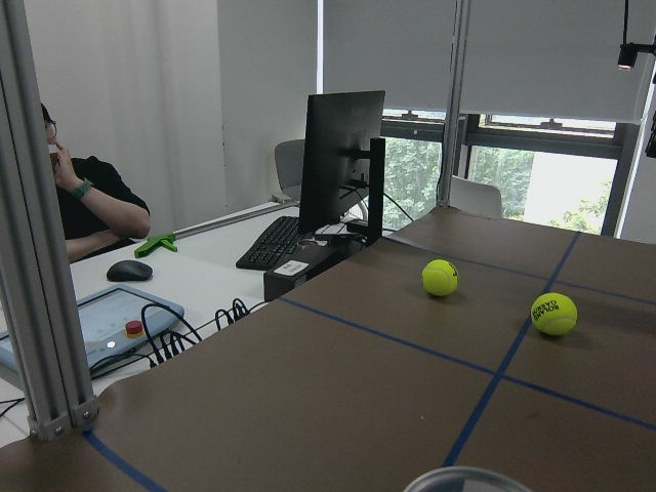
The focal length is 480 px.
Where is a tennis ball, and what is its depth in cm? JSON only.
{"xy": [555, 313], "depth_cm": 74.1}
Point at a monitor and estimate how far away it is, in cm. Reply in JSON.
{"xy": [342, 166], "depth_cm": 123.8}
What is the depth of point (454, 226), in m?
1.293
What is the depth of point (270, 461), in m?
0.510
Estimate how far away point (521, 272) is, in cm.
101.2
